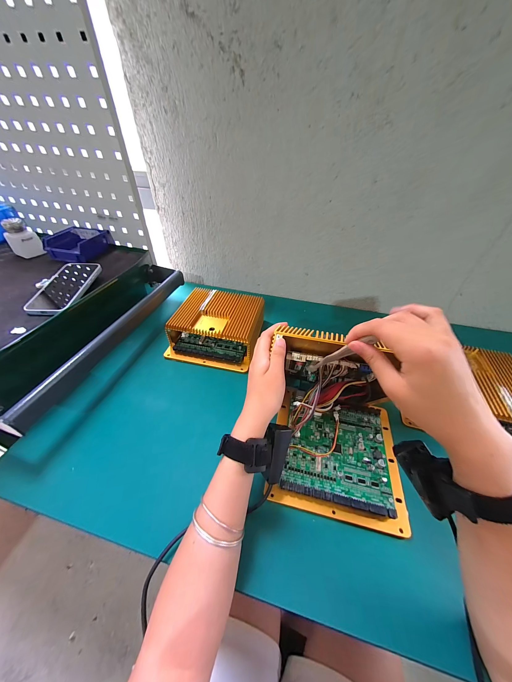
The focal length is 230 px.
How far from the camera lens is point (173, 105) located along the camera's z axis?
1.493ft

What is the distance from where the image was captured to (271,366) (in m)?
0.292

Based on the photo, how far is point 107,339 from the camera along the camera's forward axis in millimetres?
426

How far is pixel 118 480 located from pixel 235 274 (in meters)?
0.546

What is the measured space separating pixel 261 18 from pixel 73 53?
1.028 feet

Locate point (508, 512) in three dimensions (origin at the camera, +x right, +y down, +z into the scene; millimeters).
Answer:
(190, 129, 173)

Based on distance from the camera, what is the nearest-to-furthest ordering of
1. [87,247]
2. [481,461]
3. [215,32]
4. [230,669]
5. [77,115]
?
[481,461]
[230,669]
[215,32]
[77,115]
[87,247]

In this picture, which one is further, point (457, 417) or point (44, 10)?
point (44, 10)

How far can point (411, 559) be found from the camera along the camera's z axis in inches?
10.71

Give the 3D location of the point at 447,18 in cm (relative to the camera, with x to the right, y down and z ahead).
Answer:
(26.9, -45.4, 32.3)

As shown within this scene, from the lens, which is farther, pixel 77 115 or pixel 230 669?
pixel 77 115

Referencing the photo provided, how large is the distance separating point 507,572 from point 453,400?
0.147 m

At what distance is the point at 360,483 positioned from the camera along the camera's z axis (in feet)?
1.045

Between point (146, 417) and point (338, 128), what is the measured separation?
643 mm

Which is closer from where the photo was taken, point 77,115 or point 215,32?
point 215,32

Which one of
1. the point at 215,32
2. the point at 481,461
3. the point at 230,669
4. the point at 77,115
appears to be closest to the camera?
the point at 481,461

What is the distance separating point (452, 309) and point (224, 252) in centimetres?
60.9

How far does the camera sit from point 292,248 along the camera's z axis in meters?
0.591

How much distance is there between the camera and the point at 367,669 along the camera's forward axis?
369 mm

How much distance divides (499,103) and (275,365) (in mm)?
548

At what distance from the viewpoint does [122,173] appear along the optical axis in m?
0.485

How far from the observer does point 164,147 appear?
1.666 ft

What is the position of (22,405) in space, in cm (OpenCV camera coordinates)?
(-30.8, 8.5, 30.2)
